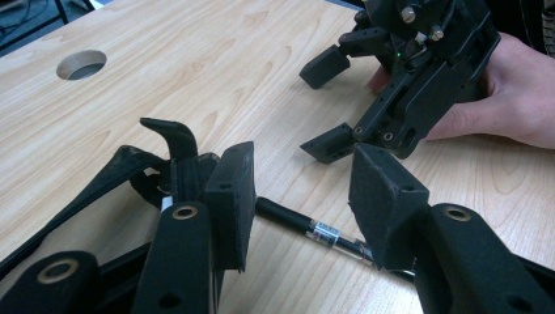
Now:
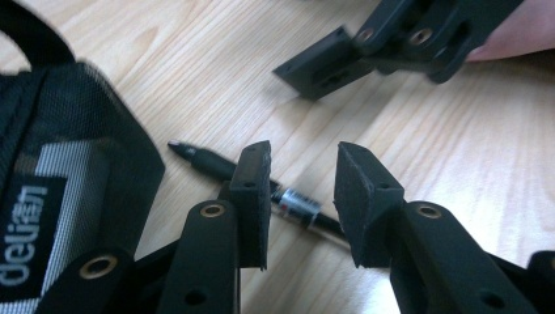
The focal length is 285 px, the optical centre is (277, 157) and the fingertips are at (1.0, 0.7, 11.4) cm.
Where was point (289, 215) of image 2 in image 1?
[320, 239]
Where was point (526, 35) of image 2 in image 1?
[454, 128]
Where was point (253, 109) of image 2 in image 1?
[288, 169]
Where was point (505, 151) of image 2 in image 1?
[459, 193]
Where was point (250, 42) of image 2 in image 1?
[282, 121]
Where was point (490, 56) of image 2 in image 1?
[437, 137]
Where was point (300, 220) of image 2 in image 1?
[327, 242]
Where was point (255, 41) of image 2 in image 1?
[286, 120]
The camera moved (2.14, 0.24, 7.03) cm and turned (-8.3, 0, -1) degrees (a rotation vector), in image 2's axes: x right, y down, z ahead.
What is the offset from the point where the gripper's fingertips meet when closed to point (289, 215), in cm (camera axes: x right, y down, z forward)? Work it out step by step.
Match in image 1: (320, 239)
Lens distortion: small
With the camera's turn undone = (320, 239) rotated by (8.3, 0, 1) degrees = (318, 197)
Shift in x = 318 − 289 = 29 px
Pixels from centre = 318 − 277 = 41 px
Depth = (focal length × move right − pixels from centre × move ahead) ÷ shift = (285 × 2.14 − 41 × 7.03) ÷ 29 = (609.9 − 288.23) ÷ 29 = 321.67 ÷ 29 = 11.1 cm
Right of the camera = (x − centre x) × depth ÷ focal length = (289 − 277) × 11.1 ÷ 285 = 0.5 cm
Down from the camera = (y − centre y) × depth ÷ focal length = (215 − 157) × 11.1 ÷ 285 = 2.3 cm
Offset = (right, down, depth) − fingertips = (0.5, 2.3, 11.1) − (1.0, 0.7, 11.4) = (-0.5, 1.6, -0.3) cm
Would the fingertips close on that exact spot? maybe
